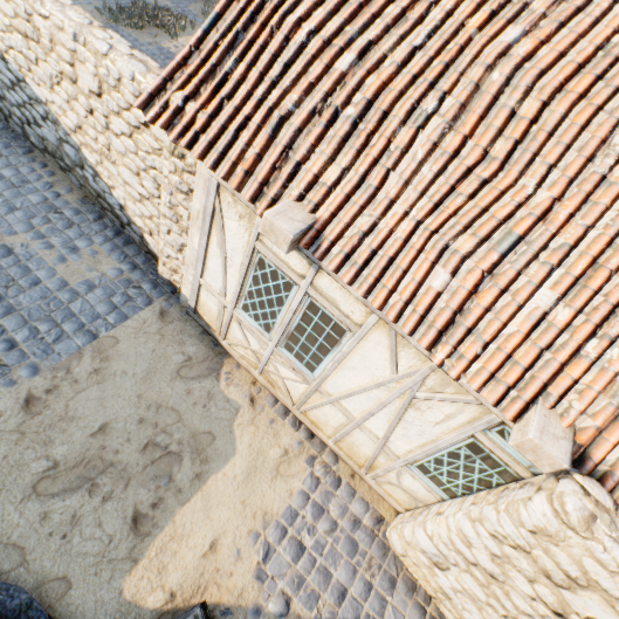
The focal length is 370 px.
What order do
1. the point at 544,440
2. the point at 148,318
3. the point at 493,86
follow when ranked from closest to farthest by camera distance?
1. the point at 544,440
2. the point at 493,86
3. the point at 148,318

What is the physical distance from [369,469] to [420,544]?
3.54ft

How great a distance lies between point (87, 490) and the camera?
4558 millimetres

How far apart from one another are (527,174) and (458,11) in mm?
1759

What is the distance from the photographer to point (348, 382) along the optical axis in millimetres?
4635

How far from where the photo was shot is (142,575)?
4.33 m

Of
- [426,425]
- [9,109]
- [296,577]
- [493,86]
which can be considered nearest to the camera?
[493,86]

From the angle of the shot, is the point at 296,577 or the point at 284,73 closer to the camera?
the point at 284,73

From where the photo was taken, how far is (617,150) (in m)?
3.16

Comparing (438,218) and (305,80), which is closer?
(438,218)

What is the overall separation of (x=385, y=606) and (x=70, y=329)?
5.60 meters

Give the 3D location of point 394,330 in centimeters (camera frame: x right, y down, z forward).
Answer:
(83, 19, 363)

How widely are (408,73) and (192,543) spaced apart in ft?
18.6

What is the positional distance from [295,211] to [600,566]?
388 cm

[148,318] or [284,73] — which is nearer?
[284,73]

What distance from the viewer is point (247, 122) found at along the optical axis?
12.4ft

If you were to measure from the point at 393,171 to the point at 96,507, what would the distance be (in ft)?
16.3

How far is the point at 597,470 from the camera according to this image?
326 cm

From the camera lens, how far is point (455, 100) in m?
3.41

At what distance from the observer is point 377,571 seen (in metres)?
5.11

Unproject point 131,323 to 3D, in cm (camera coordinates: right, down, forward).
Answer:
(-272, 20, 580)

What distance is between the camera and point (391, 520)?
18.1ft

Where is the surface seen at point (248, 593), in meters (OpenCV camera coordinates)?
(-0.70, 3.26, 4.55)
